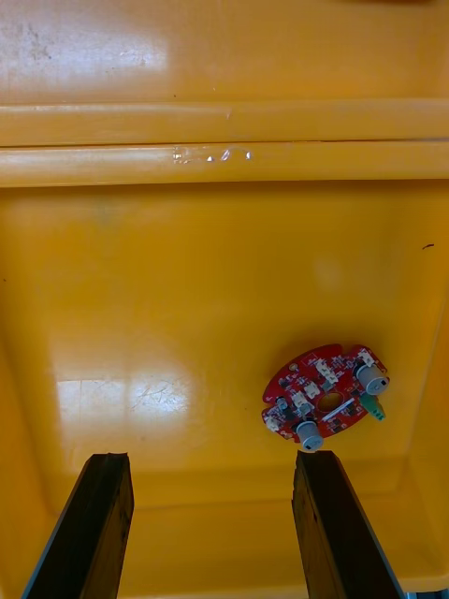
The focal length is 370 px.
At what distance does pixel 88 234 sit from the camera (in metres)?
0.220

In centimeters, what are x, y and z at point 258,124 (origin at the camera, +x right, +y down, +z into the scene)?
(1.7, -6.6, 14.6)

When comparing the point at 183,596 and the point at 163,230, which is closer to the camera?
the point at 163,230

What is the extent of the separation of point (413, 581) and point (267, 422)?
0.571ft

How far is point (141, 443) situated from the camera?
0.919ft

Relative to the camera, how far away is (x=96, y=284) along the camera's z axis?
0.232 meters

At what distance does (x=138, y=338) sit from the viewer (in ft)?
0.811

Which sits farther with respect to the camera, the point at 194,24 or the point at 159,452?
the point at 159,452

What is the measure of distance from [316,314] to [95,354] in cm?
15.2

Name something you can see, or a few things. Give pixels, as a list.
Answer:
- spare board (323, 398)

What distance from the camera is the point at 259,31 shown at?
0.616 ft

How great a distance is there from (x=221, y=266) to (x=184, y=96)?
98mm

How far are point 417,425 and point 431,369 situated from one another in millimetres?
52

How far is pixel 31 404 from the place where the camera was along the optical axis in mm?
264

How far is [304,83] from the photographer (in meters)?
0.198

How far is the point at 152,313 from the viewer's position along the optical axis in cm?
24.1

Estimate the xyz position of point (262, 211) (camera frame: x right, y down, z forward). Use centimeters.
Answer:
(2.8, -4.7, 22.0)
